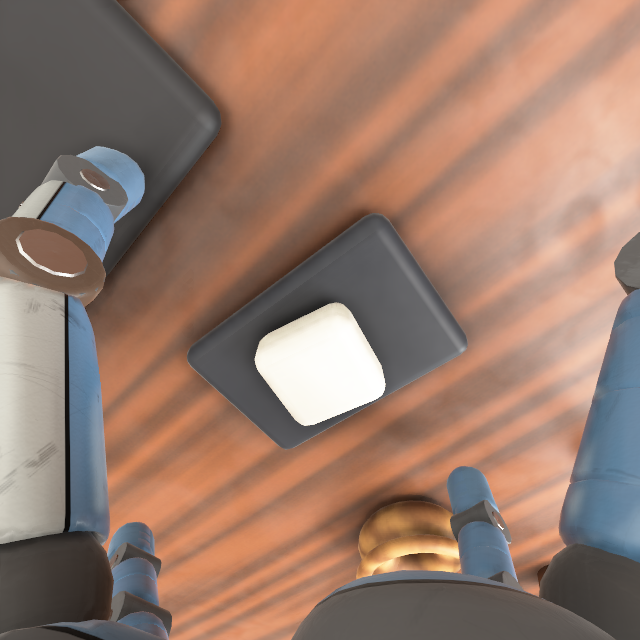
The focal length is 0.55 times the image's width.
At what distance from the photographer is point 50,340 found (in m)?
0.063

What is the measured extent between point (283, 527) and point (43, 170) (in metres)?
0.275

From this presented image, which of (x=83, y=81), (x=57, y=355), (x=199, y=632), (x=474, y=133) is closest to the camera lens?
(x=57, y=355)

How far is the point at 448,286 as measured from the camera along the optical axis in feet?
0.631

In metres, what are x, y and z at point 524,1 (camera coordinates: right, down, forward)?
(0.077, -0.120, 0.139)

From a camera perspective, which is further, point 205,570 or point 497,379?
point 205,570

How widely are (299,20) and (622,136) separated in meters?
0.144

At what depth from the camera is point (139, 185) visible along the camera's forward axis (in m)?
0.130

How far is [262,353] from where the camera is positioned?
0.166 metres

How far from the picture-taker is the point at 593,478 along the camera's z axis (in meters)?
0.053

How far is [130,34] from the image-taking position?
133 mm

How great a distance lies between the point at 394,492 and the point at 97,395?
247mm

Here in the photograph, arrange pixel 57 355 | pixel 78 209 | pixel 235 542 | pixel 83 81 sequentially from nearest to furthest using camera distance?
1. pixel 57 355
2. pixel 78 209
3. pixel 83 81
4. pixel 235 542

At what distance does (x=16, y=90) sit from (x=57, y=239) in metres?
0.109

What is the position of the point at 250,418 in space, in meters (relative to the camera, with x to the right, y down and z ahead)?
(-0.040, 0.057, 0.214)

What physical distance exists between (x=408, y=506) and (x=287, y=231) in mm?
205

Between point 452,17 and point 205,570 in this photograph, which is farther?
point 205,570

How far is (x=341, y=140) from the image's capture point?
0.162 metres

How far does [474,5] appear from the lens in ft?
0.458

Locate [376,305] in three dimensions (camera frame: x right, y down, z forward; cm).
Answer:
(2.7, -0.7, 17.8)

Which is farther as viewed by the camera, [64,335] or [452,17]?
[452,17]

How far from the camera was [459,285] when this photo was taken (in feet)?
0.630

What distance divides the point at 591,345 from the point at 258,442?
20.9cm
